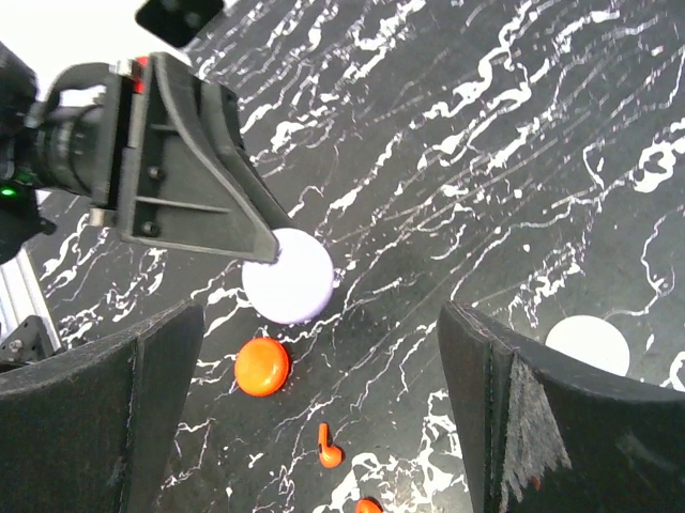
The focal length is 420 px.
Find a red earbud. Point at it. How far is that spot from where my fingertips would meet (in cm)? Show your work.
Where the fingertips would meet: pixel (320, 307), depth ≈ 14.9 cm
Red earbud: pixel (329, 453), depth ≈ 32.0 cm
Ahead = object depth - fingertip depth = 32.0 - 14.9 = 17.1 cm
Right of the fingertips ≈ -0.3 cm
Down from the fingertips ≈ 13.1 cm
Distance = sqrt(ahead^2 + right^2 + down^2) = sqrt(17.1^2 + (-0.3)^2 + 13.1^2) = 21.5 cm
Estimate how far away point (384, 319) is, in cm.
35.3
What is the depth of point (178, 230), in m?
0.222
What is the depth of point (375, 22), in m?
0.480
